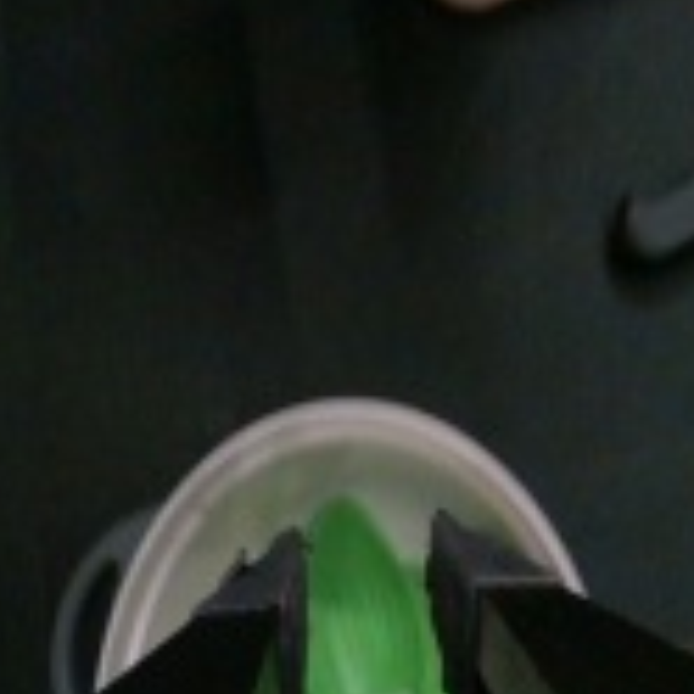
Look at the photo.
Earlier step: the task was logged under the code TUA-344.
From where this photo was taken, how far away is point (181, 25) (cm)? 28.5
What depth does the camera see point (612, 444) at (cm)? 23.5
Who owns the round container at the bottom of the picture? Can't tell from the photo.
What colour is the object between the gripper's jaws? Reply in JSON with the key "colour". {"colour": "green"}
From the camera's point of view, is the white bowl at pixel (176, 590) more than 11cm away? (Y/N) Y
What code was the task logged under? TUA-344
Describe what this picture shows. A blurry view from above shows dark gripper jaws around a green object over a round, pale-rimmed container on a dark surface.
